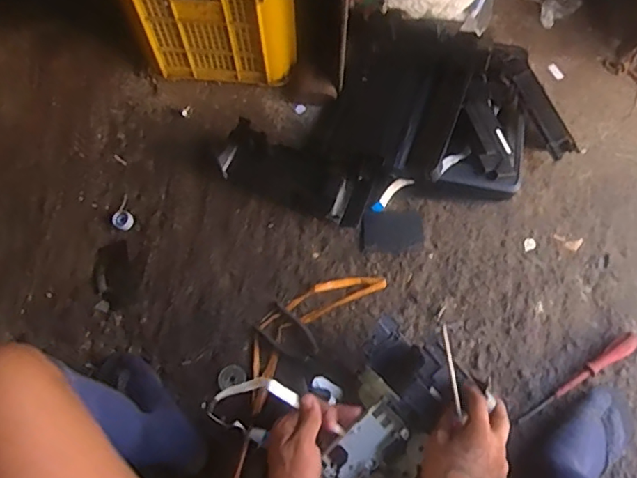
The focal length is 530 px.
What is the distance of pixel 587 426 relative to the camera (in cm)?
87.5

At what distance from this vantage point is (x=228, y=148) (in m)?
1.103

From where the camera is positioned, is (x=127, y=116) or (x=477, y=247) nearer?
(x=477, y=247)

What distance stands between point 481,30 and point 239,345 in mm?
866

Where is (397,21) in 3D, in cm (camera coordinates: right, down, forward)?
(17.5, -47.9, 116.4)

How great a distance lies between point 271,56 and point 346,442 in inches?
32.16

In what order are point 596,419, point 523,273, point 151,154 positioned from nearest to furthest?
point 596,419 < point 523,273 < point 151,154

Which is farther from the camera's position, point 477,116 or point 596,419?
point 477,116

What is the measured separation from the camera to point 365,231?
1.068m

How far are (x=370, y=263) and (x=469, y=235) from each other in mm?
211

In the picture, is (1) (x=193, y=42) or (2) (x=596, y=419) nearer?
(2) (x=596, y=419)

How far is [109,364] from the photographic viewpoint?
1.005 m

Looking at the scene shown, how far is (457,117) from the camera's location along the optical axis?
106.8 cm

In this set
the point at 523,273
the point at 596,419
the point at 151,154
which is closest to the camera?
the point at 596,419

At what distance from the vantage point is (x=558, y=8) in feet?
4.033

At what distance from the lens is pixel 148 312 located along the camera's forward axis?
104.6 cm

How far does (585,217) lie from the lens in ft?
3.529

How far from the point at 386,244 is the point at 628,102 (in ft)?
2.121

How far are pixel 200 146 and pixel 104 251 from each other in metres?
0.296

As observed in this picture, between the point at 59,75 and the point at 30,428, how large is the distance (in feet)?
3.371

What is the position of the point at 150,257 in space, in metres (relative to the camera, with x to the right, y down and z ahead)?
(-0.345, 0.038, 1.089)

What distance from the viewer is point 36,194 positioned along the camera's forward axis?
1.161 metres

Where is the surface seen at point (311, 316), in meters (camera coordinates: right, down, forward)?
(-0.013, 0.150, 1.022)
